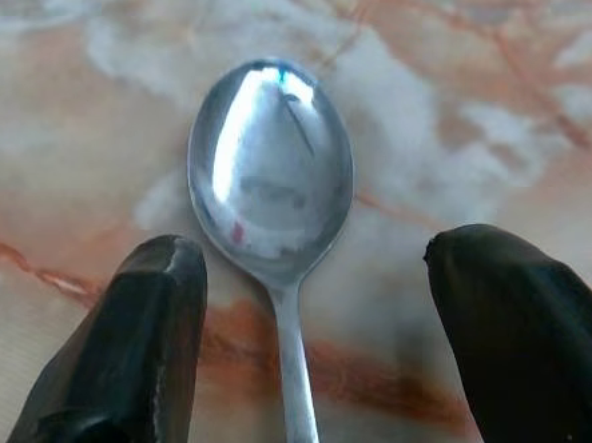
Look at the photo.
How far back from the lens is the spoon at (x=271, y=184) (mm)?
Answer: It's about 127 millimeters away.
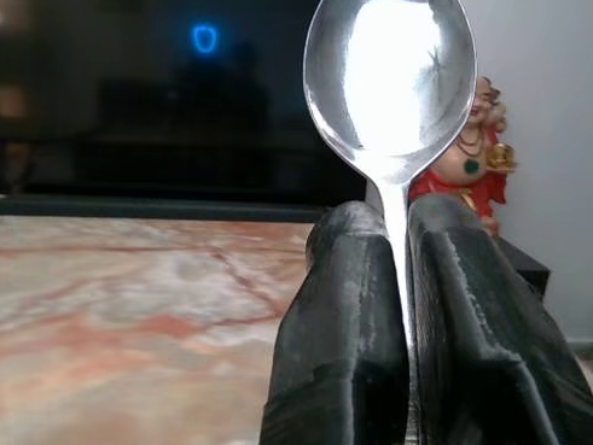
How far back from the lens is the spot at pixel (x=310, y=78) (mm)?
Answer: It's about 118 millimeters away.
